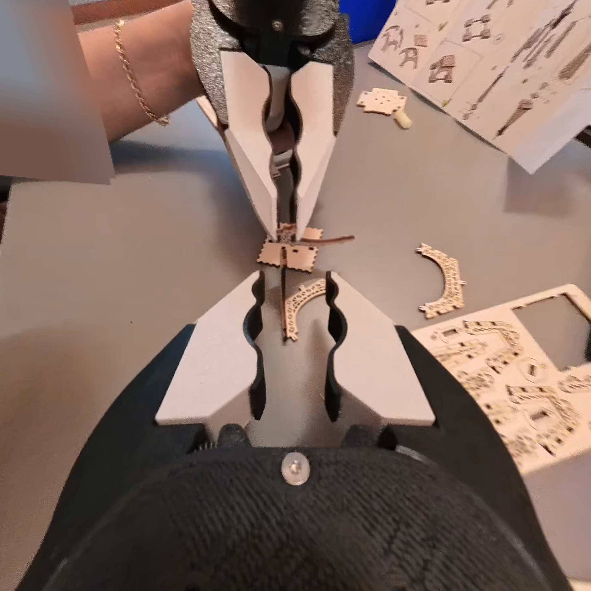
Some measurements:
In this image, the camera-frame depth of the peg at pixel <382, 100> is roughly 0.315 m.
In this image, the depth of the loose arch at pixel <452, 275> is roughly 0.194 m.
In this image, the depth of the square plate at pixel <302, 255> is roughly 0.209 m.
